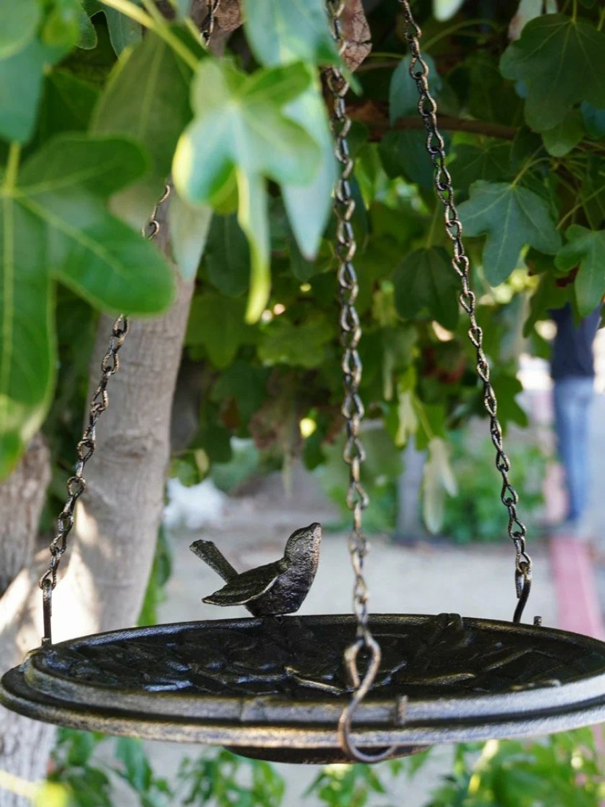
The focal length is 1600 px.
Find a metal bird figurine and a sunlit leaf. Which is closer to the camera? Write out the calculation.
Metal bird figurine: at (267, 578), depth ≈ 83.1 cm
Sunlit leaf: at (245, 151), depth ≈ 52.9 cm
Comparison: 52.9 < 83.1
Closer to the camera: sunlit leaf
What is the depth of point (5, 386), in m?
0.531
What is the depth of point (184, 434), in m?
1.237
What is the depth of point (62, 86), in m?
0.575
